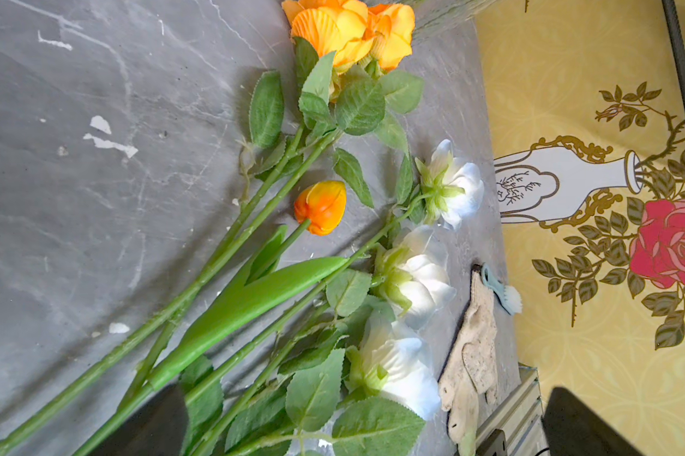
Q: If I nudge the orange bud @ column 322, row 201 away from the cream-white bloom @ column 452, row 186, which way does it travel in the photo, left or right?
A: Left
Q: Suppose a cable pulls the cream-white bloom and the orange bud toward the lens at the same speed. Does the cream-white bloom arrive first?
A: No
Q: In standard pixel coordinates, does the orange bud have a smaller x-coordinate than the cream-white bloom?
A: Yes
